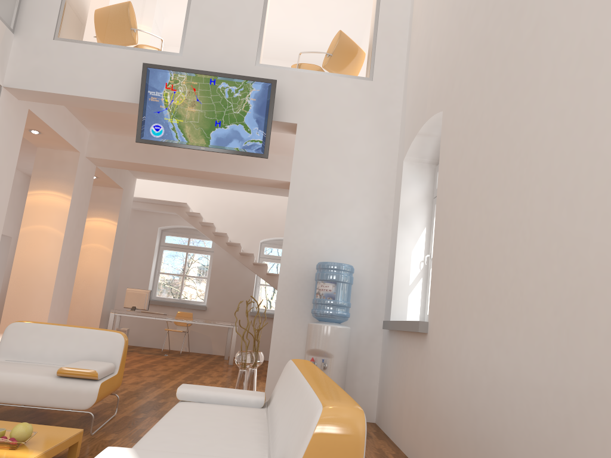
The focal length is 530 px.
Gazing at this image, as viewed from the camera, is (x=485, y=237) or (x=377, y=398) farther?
(x=377, y=398)

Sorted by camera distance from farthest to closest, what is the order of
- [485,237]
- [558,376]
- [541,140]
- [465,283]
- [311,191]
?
[311,191] → [465,283] → [485,237] → [541,140] → [558,376]

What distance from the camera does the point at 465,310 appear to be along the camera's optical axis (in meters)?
3.08

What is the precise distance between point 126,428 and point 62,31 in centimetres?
432

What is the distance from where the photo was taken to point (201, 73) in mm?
5469

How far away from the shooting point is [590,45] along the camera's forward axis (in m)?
2.06

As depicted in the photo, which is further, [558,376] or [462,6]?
[462,6]

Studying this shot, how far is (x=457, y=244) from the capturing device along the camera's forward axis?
337 centimetres

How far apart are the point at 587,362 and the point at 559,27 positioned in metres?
1.45

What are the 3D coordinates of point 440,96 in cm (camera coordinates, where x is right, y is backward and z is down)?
(108, -424, -106)

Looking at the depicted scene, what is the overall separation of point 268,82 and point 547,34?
3.45m

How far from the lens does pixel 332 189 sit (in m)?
5.61

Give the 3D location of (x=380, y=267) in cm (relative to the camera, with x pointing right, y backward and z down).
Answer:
(78, -550, 40)

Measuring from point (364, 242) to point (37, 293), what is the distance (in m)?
4.85

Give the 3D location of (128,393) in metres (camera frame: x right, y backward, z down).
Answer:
(-1.77, -5.29, 1.65)

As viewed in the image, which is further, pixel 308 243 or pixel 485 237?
pixel 308 243

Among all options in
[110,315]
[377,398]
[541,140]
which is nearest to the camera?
[541,140]

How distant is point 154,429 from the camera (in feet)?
7.69

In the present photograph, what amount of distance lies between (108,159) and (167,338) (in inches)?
191

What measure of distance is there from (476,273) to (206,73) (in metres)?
3.69

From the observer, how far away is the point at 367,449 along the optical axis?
13.2 feet

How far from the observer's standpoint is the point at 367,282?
215 inches

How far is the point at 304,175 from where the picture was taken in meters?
5.62
